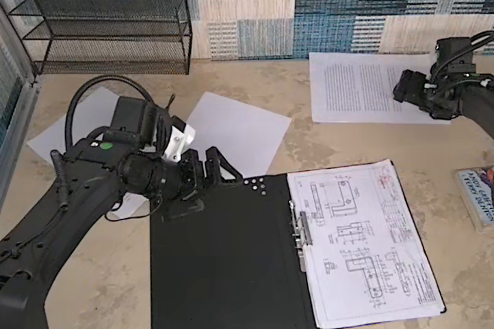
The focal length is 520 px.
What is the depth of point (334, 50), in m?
1.264
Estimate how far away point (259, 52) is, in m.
1.257
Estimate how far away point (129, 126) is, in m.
0.694
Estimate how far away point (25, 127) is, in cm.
114.4
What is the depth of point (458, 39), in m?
0.920
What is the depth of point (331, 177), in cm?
102.3
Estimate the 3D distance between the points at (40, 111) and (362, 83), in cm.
72.7
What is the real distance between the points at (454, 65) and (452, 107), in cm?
8.8
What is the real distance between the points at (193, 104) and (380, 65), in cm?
44.7
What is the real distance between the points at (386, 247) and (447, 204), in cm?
16.0
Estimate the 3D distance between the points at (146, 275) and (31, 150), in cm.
38.5
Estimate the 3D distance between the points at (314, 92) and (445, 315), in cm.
52.4
